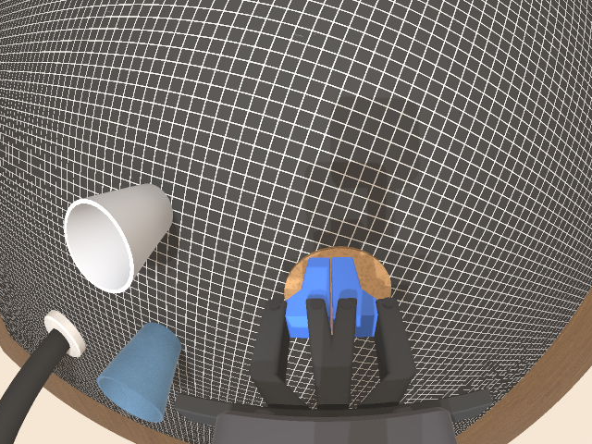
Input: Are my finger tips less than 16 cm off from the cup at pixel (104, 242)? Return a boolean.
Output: false
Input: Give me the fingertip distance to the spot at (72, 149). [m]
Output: 0.289
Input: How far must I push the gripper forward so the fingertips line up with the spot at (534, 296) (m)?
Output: 0.088
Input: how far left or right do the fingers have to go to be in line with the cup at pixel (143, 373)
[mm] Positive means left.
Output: 185
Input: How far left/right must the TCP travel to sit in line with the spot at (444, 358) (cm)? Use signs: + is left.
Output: -14.6
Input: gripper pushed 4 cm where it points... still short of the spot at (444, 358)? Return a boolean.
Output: true
